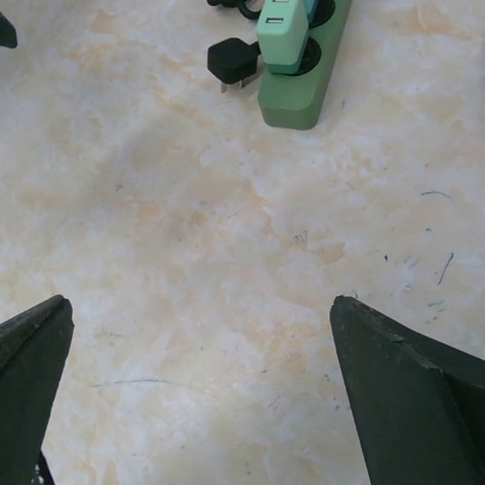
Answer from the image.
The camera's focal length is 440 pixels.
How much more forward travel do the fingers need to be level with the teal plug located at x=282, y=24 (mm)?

229 mm

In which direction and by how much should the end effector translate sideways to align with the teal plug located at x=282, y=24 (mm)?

Right: 51 mm

